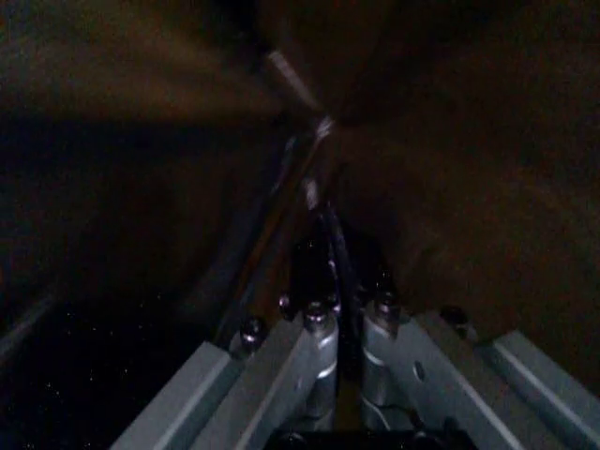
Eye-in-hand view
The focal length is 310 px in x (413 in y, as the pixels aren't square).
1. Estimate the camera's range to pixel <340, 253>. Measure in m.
0.110 m
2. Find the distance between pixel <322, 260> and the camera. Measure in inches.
4.3 in
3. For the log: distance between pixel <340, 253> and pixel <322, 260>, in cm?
0.7 cm
